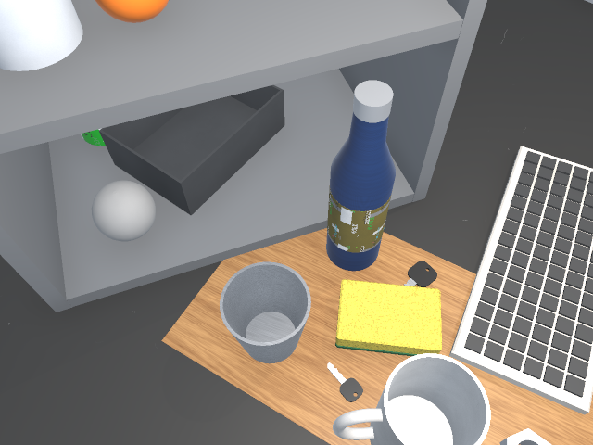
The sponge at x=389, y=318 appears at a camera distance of 0.515 m.
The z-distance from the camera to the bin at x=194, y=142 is 0.662 m.
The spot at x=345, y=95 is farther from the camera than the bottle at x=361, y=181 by 0.257 m.
